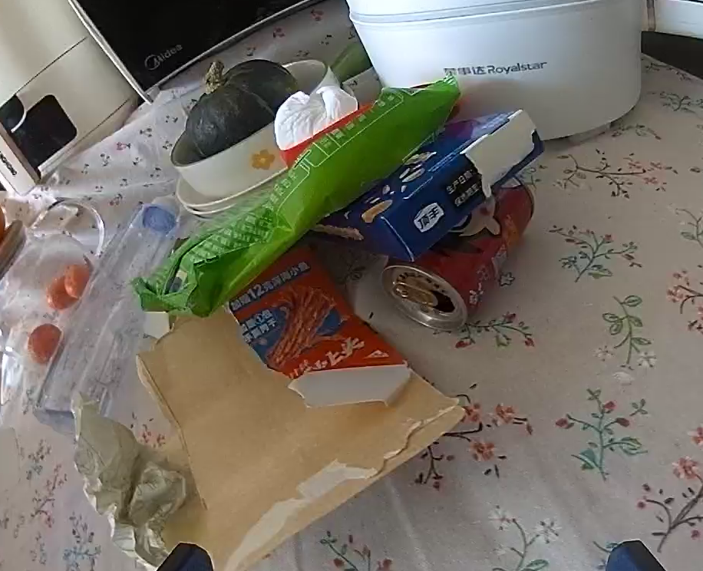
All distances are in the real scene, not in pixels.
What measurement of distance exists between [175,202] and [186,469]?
338 millimetres

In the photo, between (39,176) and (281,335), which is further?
(39,176)

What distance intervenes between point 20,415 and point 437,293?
0.438 m

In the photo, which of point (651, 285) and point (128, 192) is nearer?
point (651, 285)

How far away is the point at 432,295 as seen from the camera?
230 millimetres

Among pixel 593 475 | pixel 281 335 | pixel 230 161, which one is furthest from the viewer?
pixel 230 161

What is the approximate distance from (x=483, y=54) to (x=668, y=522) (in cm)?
27.9

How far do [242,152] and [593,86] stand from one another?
248 millimetres

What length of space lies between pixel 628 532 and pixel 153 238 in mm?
409

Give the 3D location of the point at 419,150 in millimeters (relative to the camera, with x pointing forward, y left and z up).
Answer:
(220, -30, 66)

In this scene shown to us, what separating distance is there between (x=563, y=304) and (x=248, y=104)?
0.876 feet

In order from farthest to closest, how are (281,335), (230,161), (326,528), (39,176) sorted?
(39,176) > (230,161) > (281,335) > (326,528)

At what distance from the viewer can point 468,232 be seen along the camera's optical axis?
22.3 cm

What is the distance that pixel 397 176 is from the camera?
210mm

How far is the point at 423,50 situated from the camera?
29.0cm

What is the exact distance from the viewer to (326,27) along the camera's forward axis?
18.69 inches

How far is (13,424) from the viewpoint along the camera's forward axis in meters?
0.392

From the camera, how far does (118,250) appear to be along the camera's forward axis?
0.387 meters

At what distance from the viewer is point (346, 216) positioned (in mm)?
208

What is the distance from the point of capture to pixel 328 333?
26.2 centimetres

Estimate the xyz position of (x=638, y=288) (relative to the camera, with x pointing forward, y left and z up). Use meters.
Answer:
(0.218, -0.149, 0.006)

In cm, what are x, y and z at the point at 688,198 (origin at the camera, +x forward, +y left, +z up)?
(24.6, -20.8, 7.1)

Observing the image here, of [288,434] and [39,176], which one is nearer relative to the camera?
[288,434]
